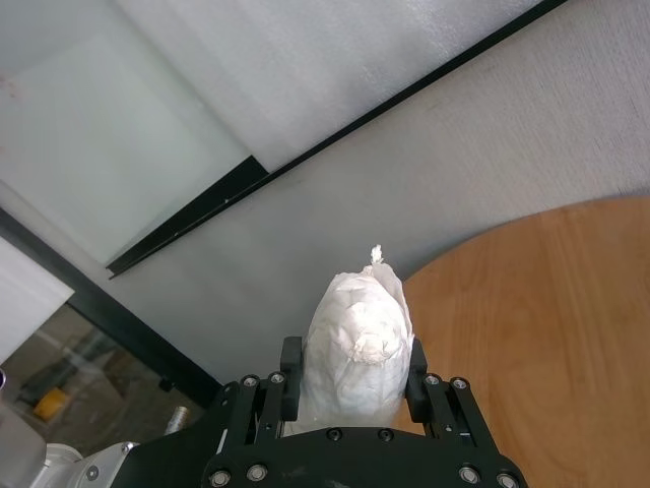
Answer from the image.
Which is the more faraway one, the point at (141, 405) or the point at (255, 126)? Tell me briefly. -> The point at (141, 405) sits farther back.
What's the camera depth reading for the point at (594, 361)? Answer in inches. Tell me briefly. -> It's about 14.0 in away.
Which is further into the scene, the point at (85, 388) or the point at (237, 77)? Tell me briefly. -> The point at (85, 388) is more distant.
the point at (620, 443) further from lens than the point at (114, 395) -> no
